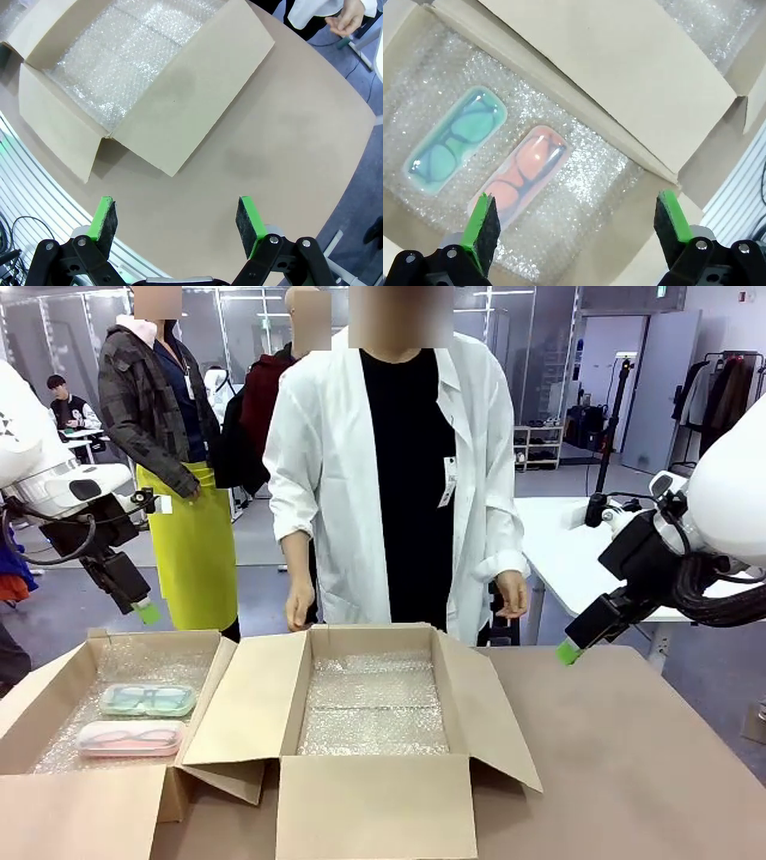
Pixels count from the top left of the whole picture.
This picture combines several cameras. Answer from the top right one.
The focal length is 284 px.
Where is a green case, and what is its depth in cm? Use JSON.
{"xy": [457, 141], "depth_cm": 35.8}
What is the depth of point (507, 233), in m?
0.39
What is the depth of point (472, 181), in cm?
37.5
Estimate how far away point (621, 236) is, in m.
0.36
